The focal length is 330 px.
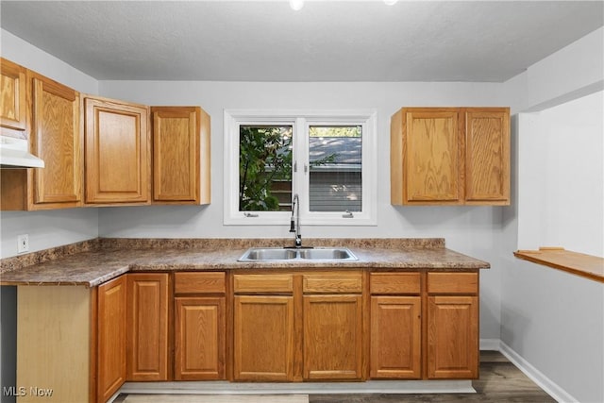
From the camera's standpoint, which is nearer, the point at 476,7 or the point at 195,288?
the point at 476,7

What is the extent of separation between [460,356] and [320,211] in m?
1.48

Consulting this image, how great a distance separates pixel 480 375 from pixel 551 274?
35.5 inches

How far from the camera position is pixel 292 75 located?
270cm

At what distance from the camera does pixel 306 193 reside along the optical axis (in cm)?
292

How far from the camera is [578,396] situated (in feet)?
6.66

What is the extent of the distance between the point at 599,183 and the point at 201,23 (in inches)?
115

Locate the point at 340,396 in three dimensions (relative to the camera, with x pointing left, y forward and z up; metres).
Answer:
(-0.26, 2.23, -1.31)

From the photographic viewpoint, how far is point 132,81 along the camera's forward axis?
9.28 feet

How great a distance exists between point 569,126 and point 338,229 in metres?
1.95

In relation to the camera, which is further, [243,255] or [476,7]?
[243,255]

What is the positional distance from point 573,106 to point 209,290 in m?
3.01

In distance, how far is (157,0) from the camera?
5.60 feet

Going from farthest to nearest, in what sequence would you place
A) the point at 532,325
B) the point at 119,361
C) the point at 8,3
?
the point at 532,325 > the point at 119,361 > the point at 8,3

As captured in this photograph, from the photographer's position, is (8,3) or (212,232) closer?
(8,3)

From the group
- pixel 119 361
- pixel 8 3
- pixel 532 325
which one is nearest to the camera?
pixel 8 3

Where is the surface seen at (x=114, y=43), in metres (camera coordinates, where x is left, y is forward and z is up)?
(1.23, 2.18, 1.03)

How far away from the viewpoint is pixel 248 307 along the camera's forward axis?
86.8 inches

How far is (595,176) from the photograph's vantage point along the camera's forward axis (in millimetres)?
2430

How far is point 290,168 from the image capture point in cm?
295

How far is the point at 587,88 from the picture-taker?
2098 mm

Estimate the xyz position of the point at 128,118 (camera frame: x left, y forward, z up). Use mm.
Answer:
(1241, 2391, 595)

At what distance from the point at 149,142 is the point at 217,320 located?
139 centimetres
